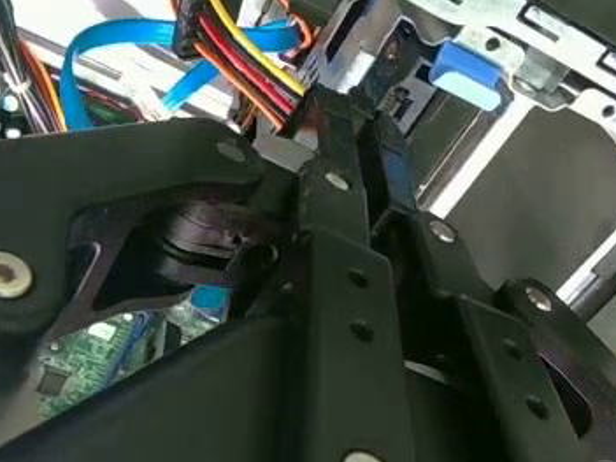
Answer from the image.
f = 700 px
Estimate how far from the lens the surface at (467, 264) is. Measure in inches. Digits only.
5.0
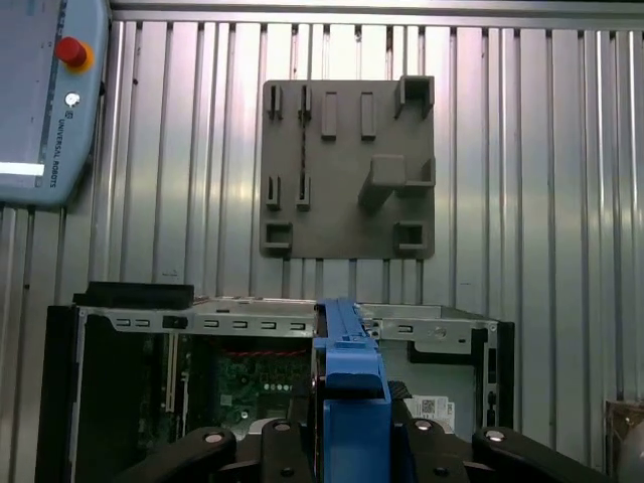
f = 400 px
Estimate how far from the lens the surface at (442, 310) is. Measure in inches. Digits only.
17.8
